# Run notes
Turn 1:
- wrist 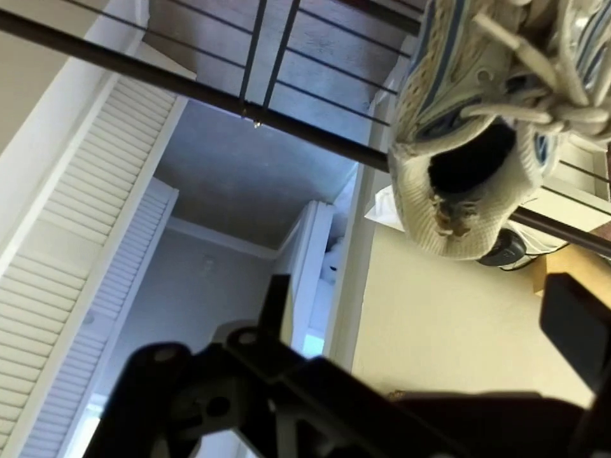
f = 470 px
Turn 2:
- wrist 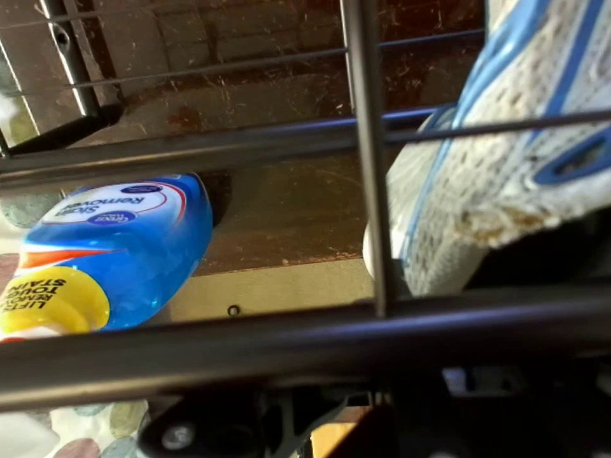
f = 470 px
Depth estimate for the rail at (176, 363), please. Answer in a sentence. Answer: The distance between the lens and the rail at (176, 363) is 0.09 meters.
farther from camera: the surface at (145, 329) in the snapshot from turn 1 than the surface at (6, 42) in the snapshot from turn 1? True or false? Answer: true
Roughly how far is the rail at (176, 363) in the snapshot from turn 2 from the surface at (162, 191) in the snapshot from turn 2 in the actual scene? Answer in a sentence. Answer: The segment joining the rail at (176, 363) in the snapshot from turn 2 and the surface at (162, 191) in the snapshot from turn 2 has a length of 0.28 meters.
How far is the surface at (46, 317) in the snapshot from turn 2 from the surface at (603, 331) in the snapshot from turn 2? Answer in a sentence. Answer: The real-world distance between the surface at (46, 317) in the snapshot from turn 2 and the surface at (603, 331) in the snapshot from turn 2 is approximately 0.26 meters.
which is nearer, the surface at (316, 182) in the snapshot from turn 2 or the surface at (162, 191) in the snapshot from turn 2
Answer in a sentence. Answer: Measured from the camera, the closer of the surface at (316, 182) in the snapshot from turn 2 and the surface at (162, 191) in the snapshot from turn 2 is the surface at (162, 191) in the snapshot from turn 2.
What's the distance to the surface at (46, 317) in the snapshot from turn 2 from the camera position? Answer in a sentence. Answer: The surface at (46, 317) in the snapshot from turn 2 sits 0.25 meters from the camera.
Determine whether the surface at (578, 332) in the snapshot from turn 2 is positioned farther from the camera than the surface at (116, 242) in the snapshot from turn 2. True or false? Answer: false
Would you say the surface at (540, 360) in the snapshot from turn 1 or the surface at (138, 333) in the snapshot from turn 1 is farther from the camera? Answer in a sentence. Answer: Given the surface at (540, 360) in the snapshot from turn 1 and the surface at (138, 333) in the snapshot from turn 1, the farther one from the lens is the surface at (138, 333) in the snapshot from turn 1.
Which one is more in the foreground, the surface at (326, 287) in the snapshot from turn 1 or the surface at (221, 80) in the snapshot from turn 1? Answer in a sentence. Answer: Weighing the surface at (326, 287) in the snapshot from turn 1 against the surface at (221, 80) in the snapshot from turn 1 for camera distance, the nearer is the surface at (221, 80) in the snapshot from turn 1.
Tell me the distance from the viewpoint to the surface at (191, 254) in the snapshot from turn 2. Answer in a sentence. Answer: The distance between the lens and the surface at (191, 254) in the snapshot from turn 2 is 0.36 meters.
